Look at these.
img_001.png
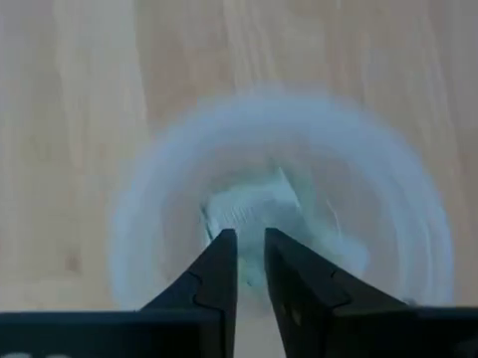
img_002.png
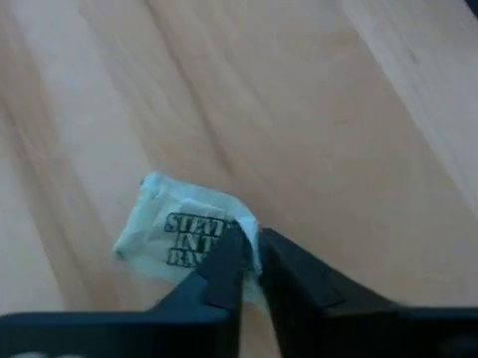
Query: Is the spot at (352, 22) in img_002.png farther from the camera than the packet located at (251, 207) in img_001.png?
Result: no
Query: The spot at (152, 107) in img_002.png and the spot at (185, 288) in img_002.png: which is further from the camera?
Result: the spot at (152, 107) in img_002.png
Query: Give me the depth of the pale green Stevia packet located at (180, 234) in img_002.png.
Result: 9.9 centimeters
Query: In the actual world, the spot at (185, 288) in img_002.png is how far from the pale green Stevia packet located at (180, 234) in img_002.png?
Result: 3.5 centimeters
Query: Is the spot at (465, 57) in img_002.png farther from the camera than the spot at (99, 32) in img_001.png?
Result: no
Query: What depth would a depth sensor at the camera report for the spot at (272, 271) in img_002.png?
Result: 8.9 centimeters
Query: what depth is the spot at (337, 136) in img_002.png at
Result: 11.7 centimeters
